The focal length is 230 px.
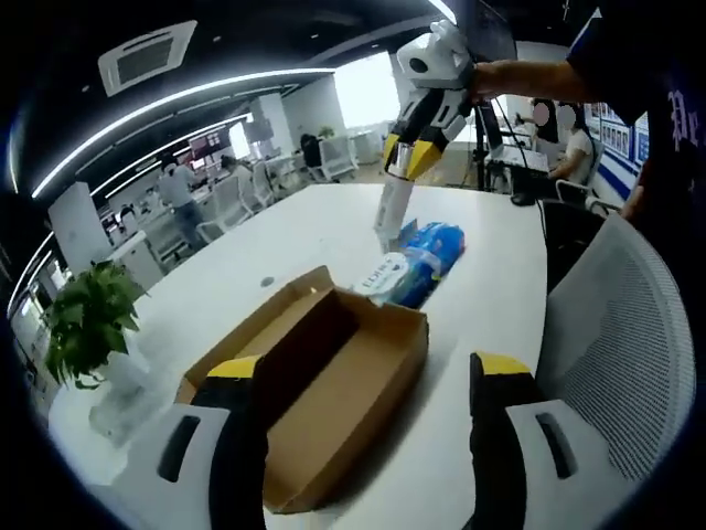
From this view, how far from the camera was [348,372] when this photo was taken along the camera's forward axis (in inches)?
12.59

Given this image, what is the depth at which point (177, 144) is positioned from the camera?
407.8cm

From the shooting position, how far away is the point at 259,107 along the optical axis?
16.390ft

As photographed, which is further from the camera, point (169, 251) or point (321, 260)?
point (169, 251)

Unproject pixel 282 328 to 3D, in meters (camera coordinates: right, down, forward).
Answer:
(-0.147, 0.130, 0.400)

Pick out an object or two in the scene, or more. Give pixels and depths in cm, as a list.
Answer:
- white-and-blue wipes pack (388, 273): 39.6 cm
- cardboard shoe box (320, 381): 31.4 cm

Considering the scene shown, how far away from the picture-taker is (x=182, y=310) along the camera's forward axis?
0.528 metres

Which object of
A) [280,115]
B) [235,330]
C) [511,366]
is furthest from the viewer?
[280,115]

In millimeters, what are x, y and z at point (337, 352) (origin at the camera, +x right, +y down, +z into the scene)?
(-41, 152, 353)

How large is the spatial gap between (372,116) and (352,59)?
1687 mm

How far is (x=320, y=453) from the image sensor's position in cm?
21.7

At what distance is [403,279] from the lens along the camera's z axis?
14.93 inches

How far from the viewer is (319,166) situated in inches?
118.86

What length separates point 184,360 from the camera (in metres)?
0.372

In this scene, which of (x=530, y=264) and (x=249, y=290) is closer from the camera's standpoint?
(x=530, y=264)

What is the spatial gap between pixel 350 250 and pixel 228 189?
2.078 metres

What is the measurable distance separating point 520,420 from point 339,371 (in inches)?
12.25

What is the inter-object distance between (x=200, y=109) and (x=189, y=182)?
365.4cm
